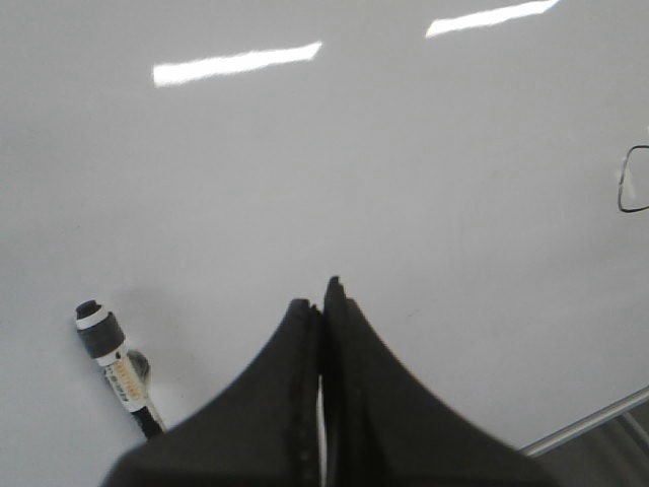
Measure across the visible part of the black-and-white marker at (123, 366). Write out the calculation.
True size ≈ 2.9 cm
Edge pixels: (106, 378), (143, 354)
Size in pixels = √((143 - 106)² + (378 - 354)²) = 44 px
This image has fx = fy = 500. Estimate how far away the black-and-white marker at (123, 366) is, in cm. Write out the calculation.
Depth = focal length · true size / size in pixels = 500 · 2.9 / 44 = 33.0 cm
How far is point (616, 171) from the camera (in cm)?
49.1
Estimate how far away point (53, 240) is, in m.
0.327
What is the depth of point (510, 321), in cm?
48.6
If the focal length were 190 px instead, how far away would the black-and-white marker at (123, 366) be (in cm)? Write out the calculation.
Depth = focal length · true size / size in pixels = 190 · 2.9 / 44 = 12.5 cm
